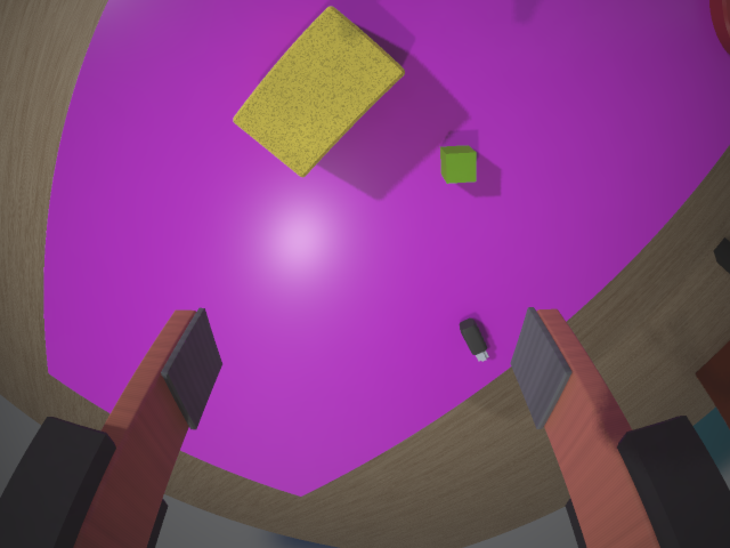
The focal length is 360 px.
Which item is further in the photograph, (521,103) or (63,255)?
(63,255)

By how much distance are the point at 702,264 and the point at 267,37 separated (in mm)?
2299

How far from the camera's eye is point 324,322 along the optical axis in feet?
1.100

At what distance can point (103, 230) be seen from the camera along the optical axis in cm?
27.9

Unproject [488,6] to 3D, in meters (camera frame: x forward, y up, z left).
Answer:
(0.184, 0.181, -0.084)

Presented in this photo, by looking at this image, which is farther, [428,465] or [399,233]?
[428,465]

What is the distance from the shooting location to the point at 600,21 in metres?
0.178

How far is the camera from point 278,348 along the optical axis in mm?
356

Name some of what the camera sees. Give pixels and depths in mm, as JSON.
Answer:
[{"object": "sponge", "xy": [317, 91], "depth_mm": 187}, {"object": "plug", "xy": [473, 338], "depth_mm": 327}, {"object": "block", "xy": [459, 163], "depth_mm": 229}]

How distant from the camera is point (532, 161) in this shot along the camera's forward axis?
0.807 feet

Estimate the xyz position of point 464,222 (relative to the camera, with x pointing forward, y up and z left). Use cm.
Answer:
(27.6, 4.2, -8.0)

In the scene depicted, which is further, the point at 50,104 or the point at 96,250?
the point at 50,104

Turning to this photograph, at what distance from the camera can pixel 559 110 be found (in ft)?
0.727

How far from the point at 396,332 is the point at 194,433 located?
0.371 m

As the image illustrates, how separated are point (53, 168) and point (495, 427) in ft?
9.451

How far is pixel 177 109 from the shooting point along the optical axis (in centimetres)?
22.4

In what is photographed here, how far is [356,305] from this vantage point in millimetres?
323

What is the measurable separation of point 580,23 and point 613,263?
0.225m
